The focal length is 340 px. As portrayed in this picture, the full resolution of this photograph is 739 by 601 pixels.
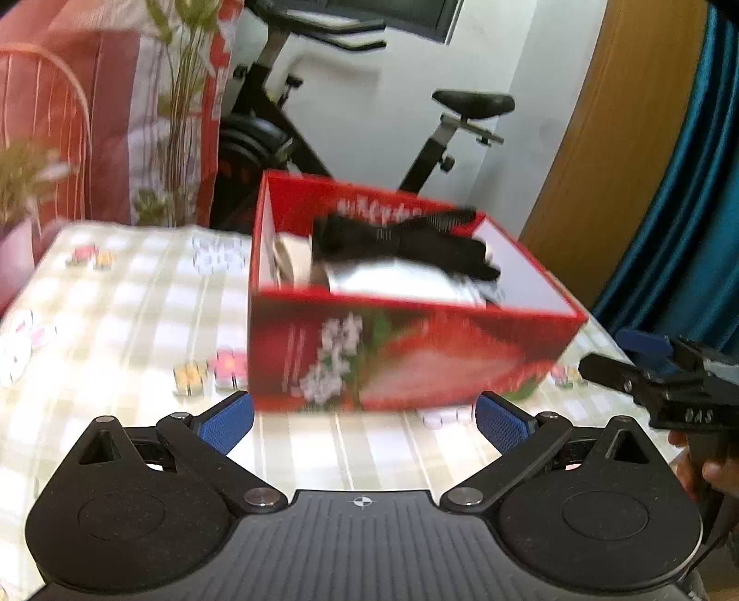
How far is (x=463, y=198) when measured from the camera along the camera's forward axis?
1.29 meters

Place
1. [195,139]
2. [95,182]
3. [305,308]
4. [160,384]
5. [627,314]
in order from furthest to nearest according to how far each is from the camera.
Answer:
1. [627,314]
2. [195,139]
3. [95,182]
4. [160,384]
5. [305,308]

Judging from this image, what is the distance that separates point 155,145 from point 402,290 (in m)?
0.63

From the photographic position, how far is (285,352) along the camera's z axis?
0.23 metres

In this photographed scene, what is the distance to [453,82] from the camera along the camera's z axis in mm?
1016

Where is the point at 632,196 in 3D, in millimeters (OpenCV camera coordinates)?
(673, -292, 631)

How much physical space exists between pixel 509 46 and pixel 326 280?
126.0 centimetres

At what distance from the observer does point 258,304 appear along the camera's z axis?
19.8 cm

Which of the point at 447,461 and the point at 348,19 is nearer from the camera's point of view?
the point at 447,461

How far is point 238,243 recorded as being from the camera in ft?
1.54

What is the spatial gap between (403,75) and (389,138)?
0.831 feet

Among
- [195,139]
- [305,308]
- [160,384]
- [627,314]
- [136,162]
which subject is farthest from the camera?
[627,314]

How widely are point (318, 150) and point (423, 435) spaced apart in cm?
116.9

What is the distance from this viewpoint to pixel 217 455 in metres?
0.07

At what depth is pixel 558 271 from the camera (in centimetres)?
78.9

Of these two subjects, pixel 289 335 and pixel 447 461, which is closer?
pixel 289 335

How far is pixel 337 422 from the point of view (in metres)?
0.28

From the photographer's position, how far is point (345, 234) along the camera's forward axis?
27.2 centimetres

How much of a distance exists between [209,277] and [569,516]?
0.42 metres

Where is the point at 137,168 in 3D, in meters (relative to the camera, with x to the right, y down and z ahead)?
(-0.448, -0.289, 0.535)

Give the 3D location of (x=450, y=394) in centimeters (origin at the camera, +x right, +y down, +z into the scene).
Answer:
(7.9, 7.4, 30.4)

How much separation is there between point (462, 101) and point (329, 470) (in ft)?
3.13
